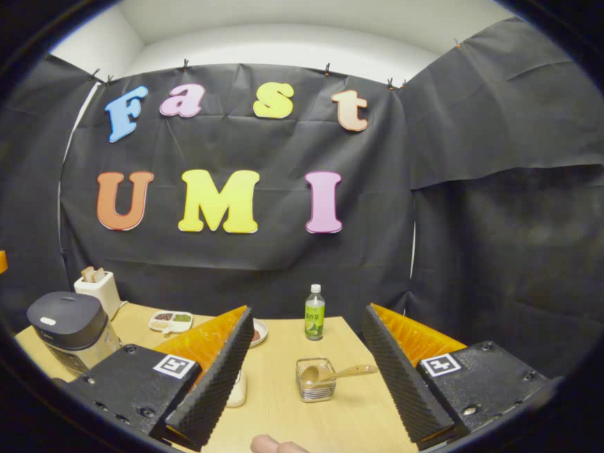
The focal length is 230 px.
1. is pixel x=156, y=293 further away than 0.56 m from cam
Yes.
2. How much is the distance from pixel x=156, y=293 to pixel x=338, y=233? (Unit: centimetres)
88.4 cm.
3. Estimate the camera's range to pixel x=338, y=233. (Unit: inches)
38.7 in.
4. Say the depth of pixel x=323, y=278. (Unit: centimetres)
97.1 cm.
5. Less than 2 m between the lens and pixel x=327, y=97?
Yes.
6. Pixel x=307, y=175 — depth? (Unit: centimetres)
95.7 cm.
